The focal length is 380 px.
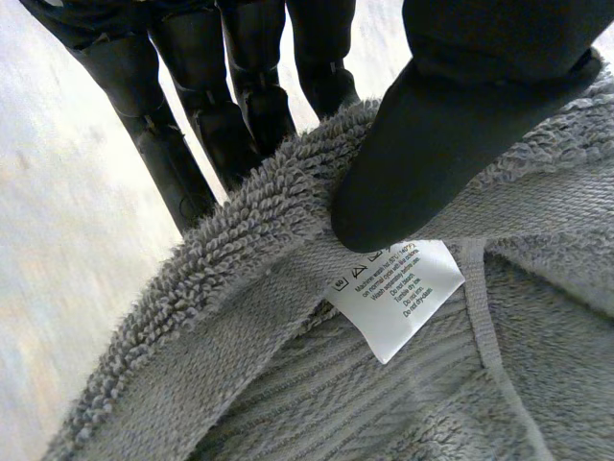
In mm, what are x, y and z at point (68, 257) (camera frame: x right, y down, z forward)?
(-316, 32, 493)

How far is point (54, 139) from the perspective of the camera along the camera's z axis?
53.9cm

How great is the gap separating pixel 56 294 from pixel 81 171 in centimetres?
17.7

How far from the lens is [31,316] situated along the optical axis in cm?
45.9

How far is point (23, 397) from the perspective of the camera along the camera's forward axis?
1.409ft

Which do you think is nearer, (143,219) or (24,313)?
(24,313)

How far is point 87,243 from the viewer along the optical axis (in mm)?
506

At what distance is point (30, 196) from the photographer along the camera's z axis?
50.2cm

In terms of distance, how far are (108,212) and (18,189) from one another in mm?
114

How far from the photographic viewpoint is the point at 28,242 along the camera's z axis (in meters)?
0.486

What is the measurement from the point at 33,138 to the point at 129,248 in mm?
210

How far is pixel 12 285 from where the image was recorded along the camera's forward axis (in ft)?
1.522

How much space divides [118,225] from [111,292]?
0.095 m

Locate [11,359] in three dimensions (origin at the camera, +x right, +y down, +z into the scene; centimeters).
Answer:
(-34.8, 14.8, 43.8)

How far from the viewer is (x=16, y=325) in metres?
0.451

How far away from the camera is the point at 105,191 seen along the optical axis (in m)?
0.537

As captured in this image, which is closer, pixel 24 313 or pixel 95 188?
pixel 24 313

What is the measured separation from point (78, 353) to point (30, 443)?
9.9 cm

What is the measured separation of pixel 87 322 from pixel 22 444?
14.0 centimetres

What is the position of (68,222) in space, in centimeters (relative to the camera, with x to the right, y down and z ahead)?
(-32.5, -1.5, 50.7)
